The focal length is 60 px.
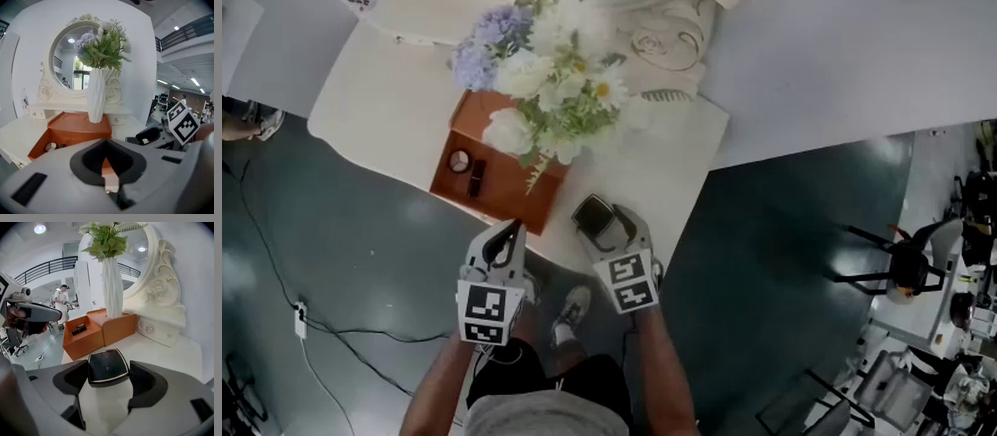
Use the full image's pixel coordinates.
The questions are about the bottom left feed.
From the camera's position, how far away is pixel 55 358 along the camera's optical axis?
1123mm

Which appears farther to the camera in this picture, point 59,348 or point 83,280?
point 59,348

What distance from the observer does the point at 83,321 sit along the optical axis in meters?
0.37

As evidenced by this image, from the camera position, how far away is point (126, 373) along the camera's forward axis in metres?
0.09

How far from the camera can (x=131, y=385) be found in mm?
91

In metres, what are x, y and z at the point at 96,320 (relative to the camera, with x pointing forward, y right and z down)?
(0.233, -0.040, -0.032)

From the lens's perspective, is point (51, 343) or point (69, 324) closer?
point (69, 324)

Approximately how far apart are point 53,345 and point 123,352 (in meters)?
2.17

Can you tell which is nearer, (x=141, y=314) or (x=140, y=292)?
(x=141, y=314)

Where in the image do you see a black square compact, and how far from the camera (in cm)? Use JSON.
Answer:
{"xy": [107, 368], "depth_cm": 9.7}

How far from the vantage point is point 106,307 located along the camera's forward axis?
21.9 cm

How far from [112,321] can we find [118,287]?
0.352ft

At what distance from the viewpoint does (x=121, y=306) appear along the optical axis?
207 mm

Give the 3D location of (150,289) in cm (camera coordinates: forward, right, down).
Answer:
(23.0, 20.2, -18.8)

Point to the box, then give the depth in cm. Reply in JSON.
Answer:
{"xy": [83, 341], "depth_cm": 15.4}

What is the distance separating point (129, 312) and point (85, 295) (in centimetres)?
142.2

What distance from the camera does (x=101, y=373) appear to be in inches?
3.56

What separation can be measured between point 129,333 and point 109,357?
5.97 inches

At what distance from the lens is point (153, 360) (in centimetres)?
12.7
